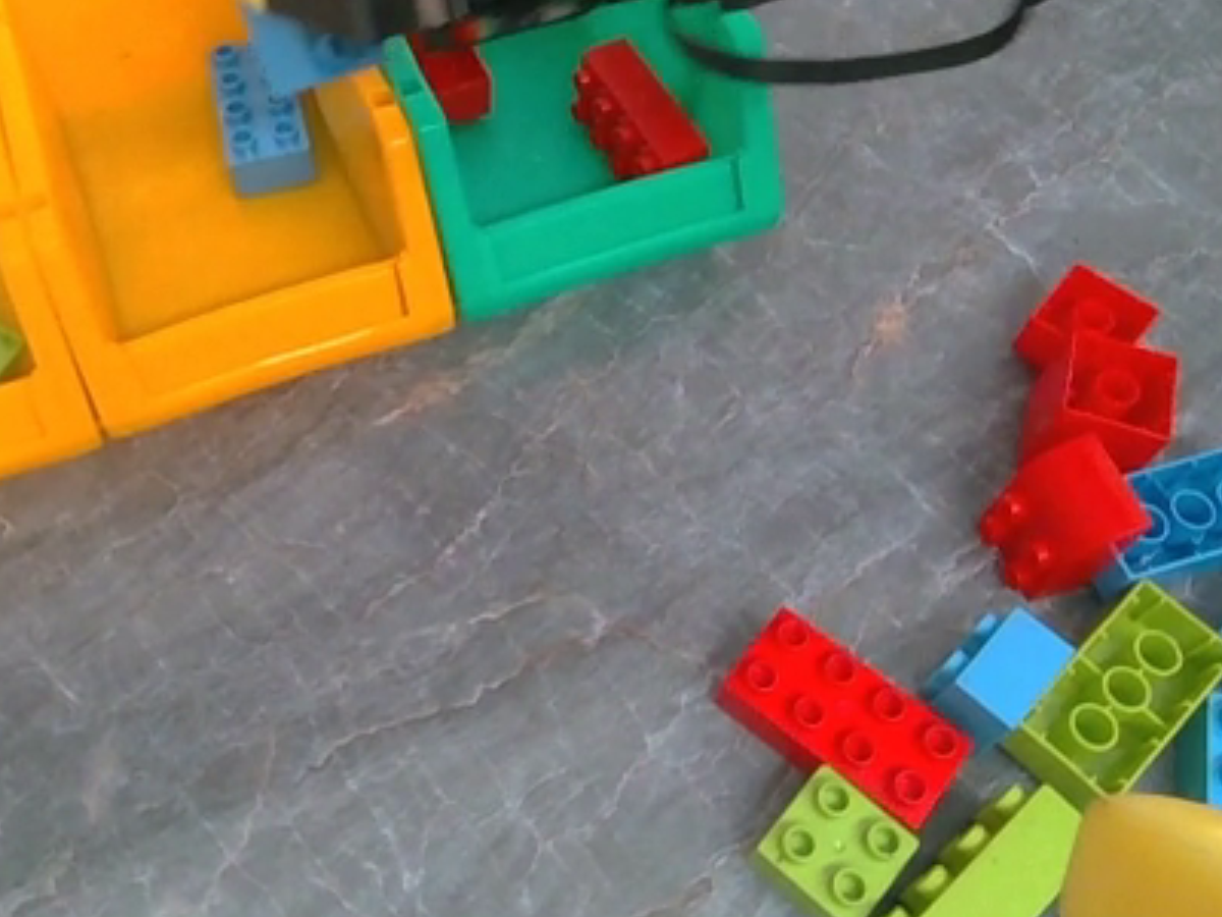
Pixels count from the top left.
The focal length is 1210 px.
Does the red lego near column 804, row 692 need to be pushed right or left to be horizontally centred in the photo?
left
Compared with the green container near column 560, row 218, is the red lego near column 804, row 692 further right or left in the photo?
right
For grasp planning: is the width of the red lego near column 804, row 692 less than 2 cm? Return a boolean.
false
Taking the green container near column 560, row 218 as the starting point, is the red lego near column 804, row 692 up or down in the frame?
down
